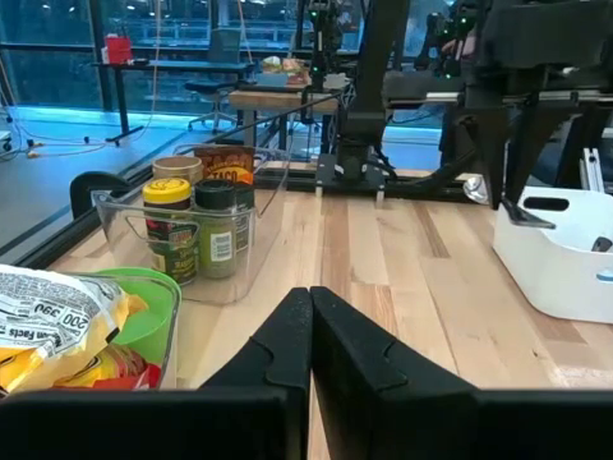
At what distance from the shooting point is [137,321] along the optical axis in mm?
343

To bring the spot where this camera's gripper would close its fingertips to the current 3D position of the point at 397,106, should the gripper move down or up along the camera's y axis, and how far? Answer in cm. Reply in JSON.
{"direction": "up", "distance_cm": 11.1}

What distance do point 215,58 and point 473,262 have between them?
13.392 ft

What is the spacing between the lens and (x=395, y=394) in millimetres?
57

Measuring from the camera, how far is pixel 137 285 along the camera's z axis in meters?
0.370

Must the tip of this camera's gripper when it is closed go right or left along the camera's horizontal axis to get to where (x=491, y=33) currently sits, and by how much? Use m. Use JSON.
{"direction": "right", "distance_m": 0.117}

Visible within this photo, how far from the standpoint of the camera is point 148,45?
13.914ft

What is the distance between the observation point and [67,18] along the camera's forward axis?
421.0 centimetres

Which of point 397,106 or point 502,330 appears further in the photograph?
point 502,330

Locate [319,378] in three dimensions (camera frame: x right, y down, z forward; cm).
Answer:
(0.3, 3.3, 9.1)

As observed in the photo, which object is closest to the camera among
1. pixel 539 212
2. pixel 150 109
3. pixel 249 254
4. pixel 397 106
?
pixel 397 106

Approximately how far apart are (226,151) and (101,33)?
15.286 ft

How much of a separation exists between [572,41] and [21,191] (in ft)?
11.896

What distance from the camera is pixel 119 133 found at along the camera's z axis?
14.316 ft

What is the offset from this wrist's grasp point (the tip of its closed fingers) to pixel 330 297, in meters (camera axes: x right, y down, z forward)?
(0.004, -0.004, -0.010)

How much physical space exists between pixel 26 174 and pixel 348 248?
371.2 centimetres

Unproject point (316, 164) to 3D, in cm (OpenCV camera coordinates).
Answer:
(1.9, -14.1, 89.3)

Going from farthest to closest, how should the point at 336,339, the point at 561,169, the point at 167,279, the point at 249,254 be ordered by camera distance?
the point at 561,169
the point at 249,254
the point at 167,279
the point at 336,339

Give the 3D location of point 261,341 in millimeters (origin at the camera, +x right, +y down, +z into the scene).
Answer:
(-8, 20, 73)

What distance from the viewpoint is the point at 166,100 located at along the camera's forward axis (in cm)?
452.0

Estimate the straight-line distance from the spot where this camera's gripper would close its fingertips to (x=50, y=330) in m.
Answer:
0.148

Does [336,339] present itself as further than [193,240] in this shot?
No

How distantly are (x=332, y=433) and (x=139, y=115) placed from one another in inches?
200.32

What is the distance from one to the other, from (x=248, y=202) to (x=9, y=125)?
15.936ft

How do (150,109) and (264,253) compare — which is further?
(150,109)

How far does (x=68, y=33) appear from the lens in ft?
14.005

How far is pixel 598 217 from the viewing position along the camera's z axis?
557 millimetres
